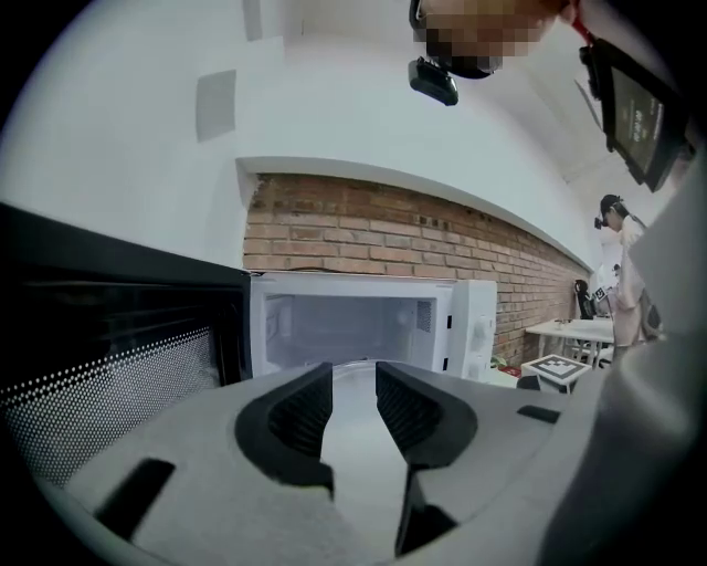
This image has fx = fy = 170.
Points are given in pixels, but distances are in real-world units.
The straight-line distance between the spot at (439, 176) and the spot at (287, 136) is 576 millimetres.
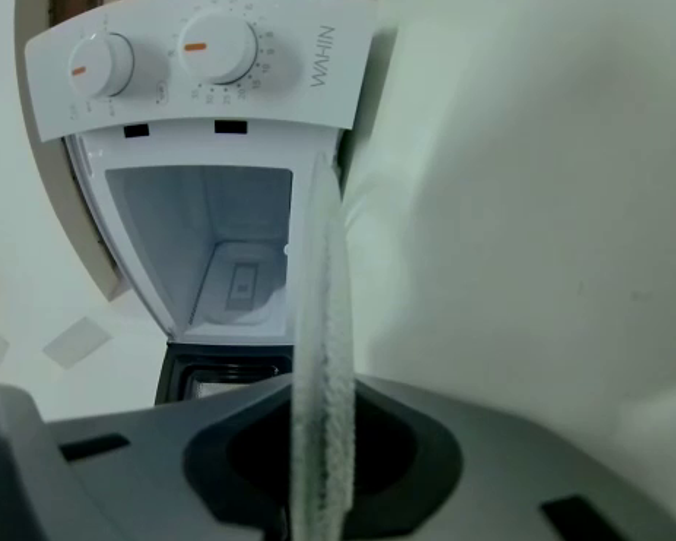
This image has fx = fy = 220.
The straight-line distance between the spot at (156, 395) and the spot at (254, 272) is 300 millimetres.
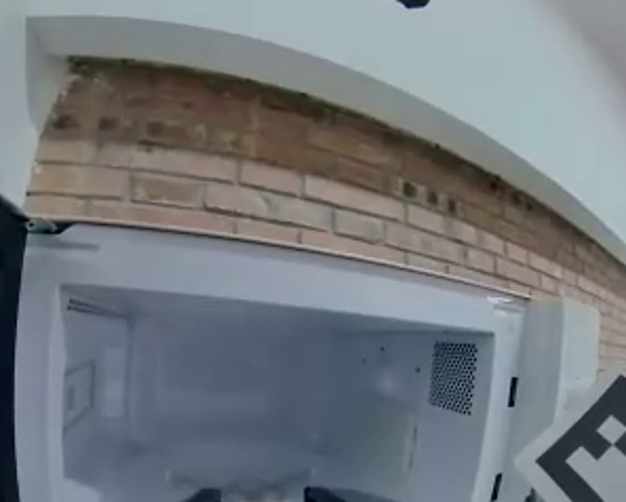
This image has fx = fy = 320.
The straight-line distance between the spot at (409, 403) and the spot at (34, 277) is 311 millimetres.
